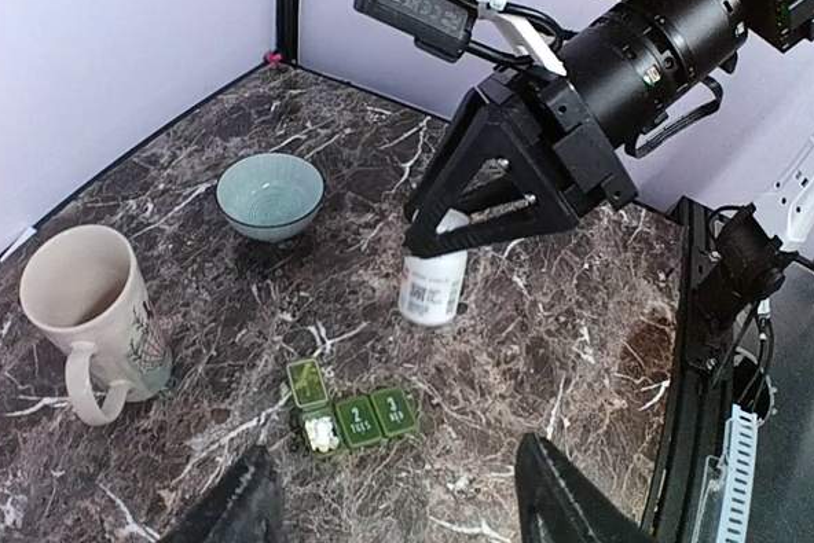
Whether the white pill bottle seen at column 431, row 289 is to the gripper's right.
Yes
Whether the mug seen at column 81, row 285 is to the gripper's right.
No
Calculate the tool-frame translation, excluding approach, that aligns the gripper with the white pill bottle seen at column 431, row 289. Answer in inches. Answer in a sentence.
In gripper coordinates, pointing the fingers straight at the white pill bottle seen at column 431, row 289 calls for a shift of 0.7in to the right and 1.9in down.
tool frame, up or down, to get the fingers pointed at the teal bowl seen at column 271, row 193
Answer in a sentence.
For pointing at the teal bowl seen at column 271, row 193, the required vertical shift in the gripper frame is down.
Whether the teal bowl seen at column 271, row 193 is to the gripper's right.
No
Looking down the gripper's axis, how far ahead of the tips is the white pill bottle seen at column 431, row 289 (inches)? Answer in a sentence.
The fingertips would draw even with the white pill bottle seen at column 431, row 289 after a forward move of 5.8in.
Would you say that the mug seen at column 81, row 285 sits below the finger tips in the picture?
No.
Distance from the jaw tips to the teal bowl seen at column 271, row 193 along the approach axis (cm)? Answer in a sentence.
The forward offset of the teal bowl seen at column 271, row 193 from the gripper's fingertips along the approach axis is 40.9cm.
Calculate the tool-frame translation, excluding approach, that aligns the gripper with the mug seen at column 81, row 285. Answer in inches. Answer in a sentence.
The sideways and vertical offset from the gripper's axis to the mug seen at column 81, row 285 is 9.7in to the left and 3.6in down.
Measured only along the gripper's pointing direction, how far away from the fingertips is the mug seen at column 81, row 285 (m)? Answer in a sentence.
To be level with the mug seen at column 81, row 285, the gripper must still advance 0.202m.
